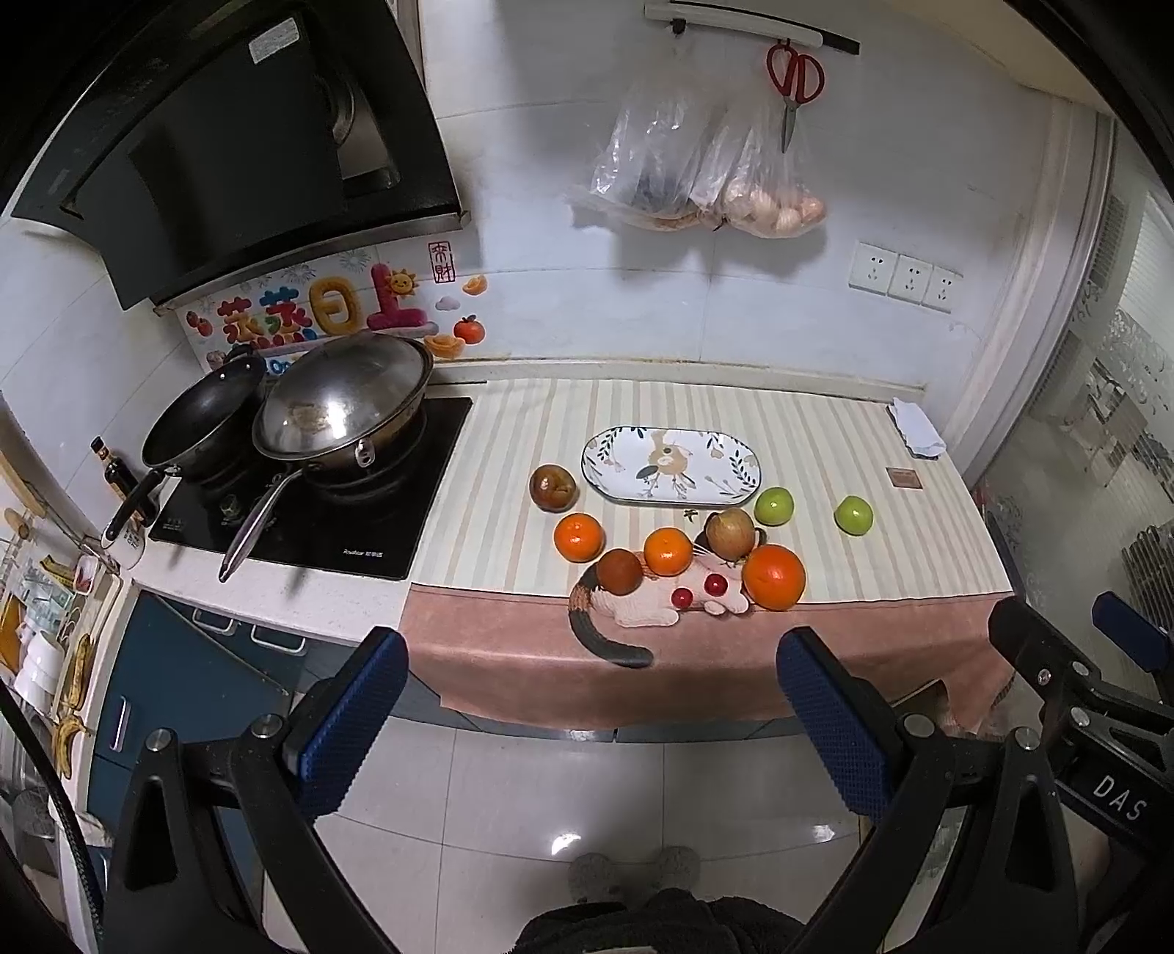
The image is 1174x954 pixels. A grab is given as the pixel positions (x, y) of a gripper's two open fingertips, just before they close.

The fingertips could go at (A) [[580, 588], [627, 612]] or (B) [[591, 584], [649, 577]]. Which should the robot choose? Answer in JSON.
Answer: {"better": "B", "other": "misses"}

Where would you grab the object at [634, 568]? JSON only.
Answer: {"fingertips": [[591, 570], [648, 583]]}

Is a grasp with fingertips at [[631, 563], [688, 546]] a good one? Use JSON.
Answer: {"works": false, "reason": "blocked"}

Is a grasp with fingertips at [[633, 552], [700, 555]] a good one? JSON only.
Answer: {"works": true}

